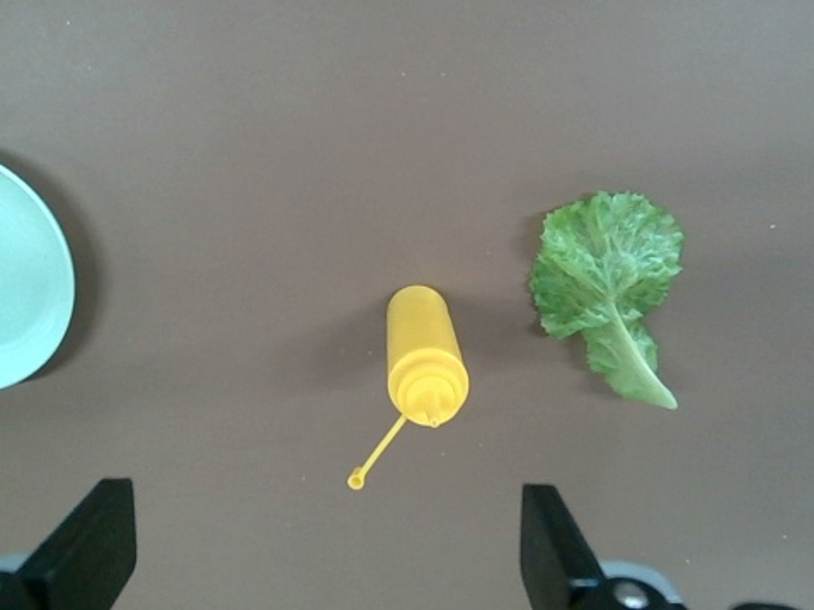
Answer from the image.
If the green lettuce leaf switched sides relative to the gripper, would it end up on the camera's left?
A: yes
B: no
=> A
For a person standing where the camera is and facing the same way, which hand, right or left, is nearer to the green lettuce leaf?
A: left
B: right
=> B
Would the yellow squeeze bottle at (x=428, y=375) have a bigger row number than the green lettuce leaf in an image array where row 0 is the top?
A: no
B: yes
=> B
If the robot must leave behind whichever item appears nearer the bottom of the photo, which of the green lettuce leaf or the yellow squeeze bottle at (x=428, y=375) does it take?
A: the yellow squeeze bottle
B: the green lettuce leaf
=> B
